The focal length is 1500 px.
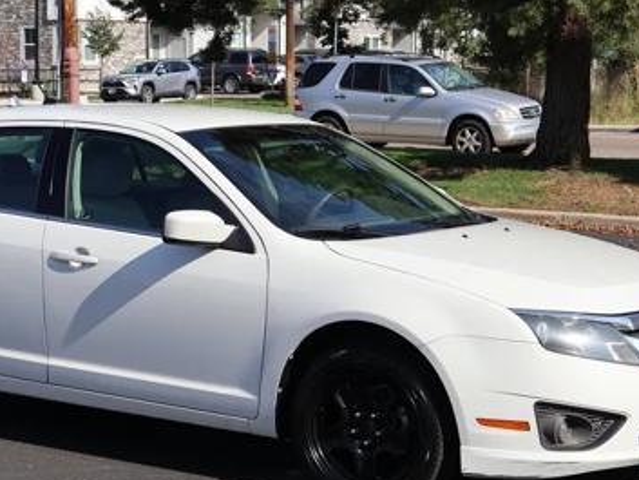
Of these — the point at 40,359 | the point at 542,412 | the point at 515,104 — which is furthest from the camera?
the point at 515,104

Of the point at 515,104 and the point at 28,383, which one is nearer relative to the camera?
the point at 28,383

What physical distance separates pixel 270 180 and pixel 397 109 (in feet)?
65.3

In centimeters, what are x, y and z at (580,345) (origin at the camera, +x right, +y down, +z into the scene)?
(99, 40, 572)

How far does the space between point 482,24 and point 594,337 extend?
12.9m

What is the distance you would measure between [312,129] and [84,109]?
3.78 ft

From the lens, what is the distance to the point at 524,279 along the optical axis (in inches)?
233

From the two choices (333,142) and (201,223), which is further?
(333,142)

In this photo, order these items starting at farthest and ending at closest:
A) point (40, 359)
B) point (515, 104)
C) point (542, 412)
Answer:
point (515, 104)
point (40, 359)
point (542, 412)

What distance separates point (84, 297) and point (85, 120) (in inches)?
34.2

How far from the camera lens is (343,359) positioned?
236 inches

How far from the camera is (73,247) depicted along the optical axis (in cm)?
674

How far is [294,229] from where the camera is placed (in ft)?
20.9

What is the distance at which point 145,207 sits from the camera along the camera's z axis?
6722 mm

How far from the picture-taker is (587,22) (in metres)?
17.6

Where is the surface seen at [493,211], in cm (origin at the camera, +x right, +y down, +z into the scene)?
(203, -34, 1767)

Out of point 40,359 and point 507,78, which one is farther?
point 507,78

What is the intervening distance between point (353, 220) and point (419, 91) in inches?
780

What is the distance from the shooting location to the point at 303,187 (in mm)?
6708

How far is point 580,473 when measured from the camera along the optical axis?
599 centimetres

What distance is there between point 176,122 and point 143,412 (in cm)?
135

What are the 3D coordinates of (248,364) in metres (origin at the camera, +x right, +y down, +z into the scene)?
(-0.30, 0.52, 6.27)

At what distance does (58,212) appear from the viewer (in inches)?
271
